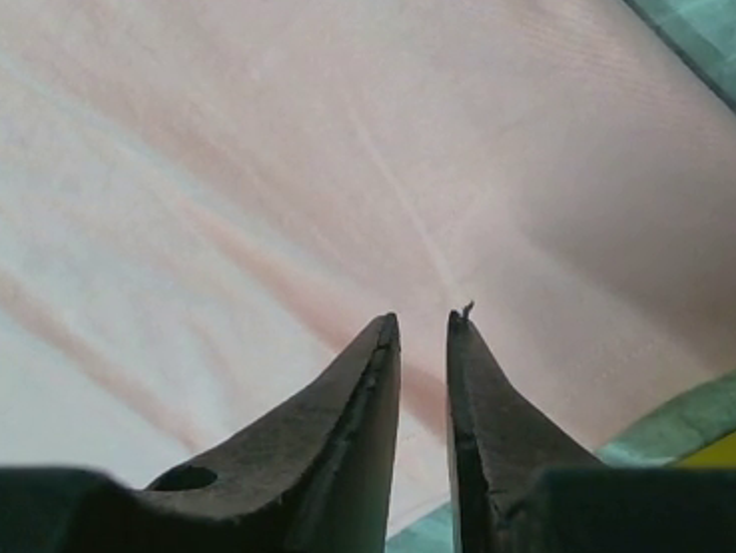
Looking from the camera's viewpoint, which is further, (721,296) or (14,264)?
(14,264)

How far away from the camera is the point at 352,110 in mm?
181

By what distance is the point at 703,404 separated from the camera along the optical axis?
0.204 meters

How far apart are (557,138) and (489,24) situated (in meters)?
0.030

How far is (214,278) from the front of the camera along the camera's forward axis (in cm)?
22.7

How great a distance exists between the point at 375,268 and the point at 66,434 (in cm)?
15.4

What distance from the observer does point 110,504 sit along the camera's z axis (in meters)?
0.038

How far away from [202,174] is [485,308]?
8.1cm

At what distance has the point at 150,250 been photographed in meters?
0.228

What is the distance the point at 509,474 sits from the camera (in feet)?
0.250

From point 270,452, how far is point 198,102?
0.125 m

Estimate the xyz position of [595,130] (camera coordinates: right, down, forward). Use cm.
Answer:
(5.0, -3.2, 16.6)

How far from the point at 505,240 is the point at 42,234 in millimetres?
135

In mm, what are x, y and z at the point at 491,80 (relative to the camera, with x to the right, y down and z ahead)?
(27, -42, 166)

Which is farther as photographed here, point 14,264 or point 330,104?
point 14,264

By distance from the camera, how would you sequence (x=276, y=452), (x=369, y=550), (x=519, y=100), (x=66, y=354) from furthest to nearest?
(x=66, y=354), (x=519, y=100), (x=369, y=550), (x=276, y=452)

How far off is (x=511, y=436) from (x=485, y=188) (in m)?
0.102

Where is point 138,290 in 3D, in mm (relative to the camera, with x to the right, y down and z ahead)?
(-67, 4, 239)

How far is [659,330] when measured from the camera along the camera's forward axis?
19.3cm

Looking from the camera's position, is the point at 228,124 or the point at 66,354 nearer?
the point at 228,124

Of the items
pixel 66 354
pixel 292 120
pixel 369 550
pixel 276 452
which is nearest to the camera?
pixel 276 452

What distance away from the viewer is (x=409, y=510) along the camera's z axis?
0.269m

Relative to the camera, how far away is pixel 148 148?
20.5 centimetres
